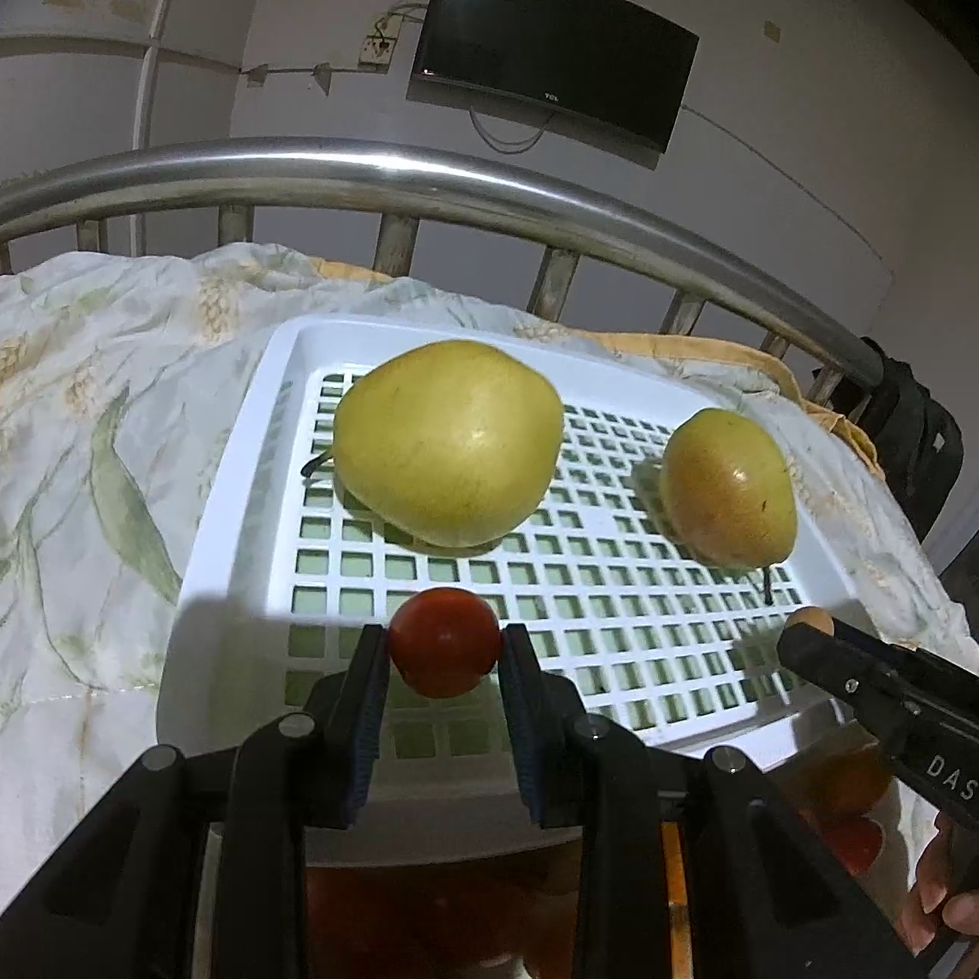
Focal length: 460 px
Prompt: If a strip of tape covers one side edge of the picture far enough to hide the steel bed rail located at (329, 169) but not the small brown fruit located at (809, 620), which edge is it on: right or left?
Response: left

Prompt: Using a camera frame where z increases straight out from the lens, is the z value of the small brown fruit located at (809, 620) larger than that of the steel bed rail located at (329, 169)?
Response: no

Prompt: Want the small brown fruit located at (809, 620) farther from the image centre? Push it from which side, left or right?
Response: left

